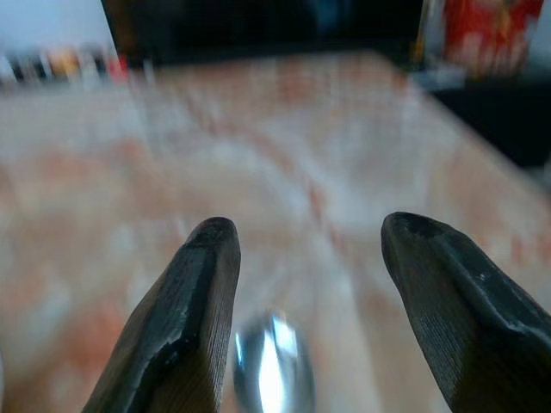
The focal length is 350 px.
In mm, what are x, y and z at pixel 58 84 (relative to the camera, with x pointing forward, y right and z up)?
(866, -545, 306)

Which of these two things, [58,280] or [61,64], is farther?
[61,64]

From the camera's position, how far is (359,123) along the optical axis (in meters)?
0.420

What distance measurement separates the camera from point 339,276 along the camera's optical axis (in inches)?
8.92

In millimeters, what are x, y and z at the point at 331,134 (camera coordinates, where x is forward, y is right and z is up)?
(398, 66, 82)

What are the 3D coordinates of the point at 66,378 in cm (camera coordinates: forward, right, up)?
(18.3, -11.0, -9.1)

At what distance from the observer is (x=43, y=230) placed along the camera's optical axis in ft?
0.951

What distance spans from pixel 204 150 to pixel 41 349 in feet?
0.804

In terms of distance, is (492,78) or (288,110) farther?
(492,78)

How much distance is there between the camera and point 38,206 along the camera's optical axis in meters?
0.322

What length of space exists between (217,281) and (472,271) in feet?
0.160

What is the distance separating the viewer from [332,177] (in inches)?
12.69

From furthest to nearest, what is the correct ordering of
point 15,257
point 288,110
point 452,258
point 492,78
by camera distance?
1. point 492,78
2. point 288,110
3. point 15,257
4. point 452,258

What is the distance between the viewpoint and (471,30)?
3.327 ft

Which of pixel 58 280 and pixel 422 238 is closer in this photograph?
pixel 422 238

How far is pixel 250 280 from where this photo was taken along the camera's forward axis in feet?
0.751

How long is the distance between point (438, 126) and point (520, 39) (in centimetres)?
91.0

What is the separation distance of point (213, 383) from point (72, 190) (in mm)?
337

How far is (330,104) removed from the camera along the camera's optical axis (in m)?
0.475

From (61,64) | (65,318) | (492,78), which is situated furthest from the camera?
(61,64)

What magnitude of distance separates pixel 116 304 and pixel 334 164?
0.226 m

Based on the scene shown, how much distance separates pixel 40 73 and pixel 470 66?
1.420 m

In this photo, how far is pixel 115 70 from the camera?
3.546ft
